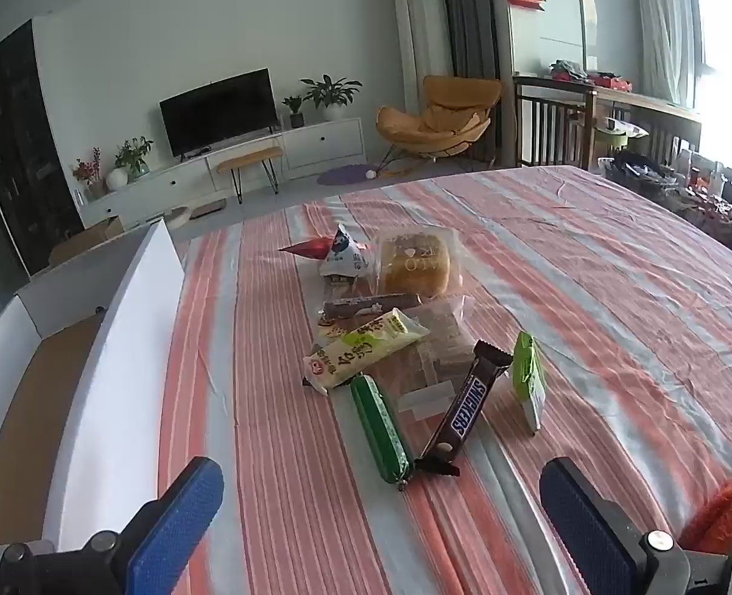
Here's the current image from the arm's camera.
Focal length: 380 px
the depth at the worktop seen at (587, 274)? 39 cm
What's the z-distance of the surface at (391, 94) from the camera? 272 cm
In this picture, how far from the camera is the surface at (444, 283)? 38 cm
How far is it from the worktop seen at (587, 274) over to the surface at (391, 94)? 283 cm
